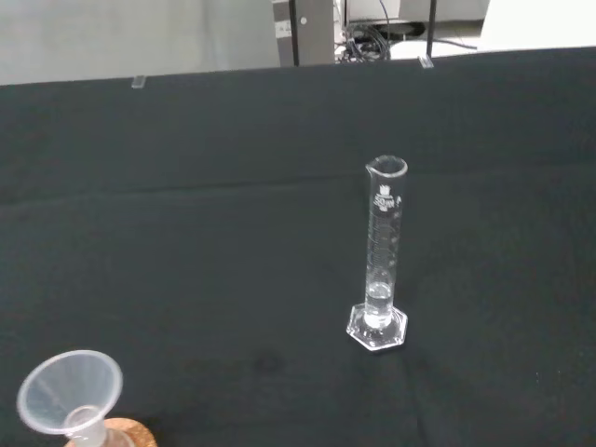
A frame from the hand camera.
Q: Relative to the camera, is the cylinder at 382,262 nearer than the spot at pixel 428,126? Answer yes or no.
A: Yes
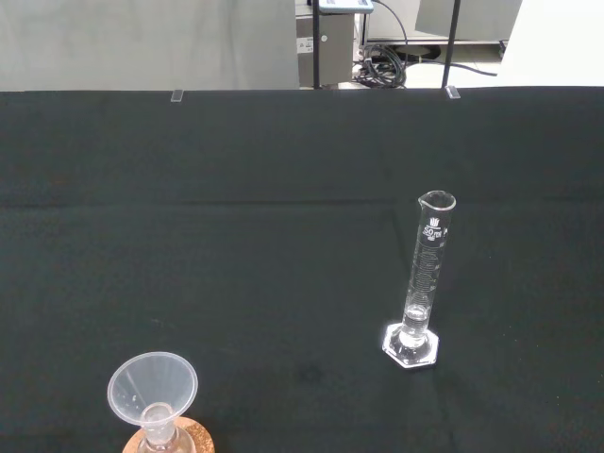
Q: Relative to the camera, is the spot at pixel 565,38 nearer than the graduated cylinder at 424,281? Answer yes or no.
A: No
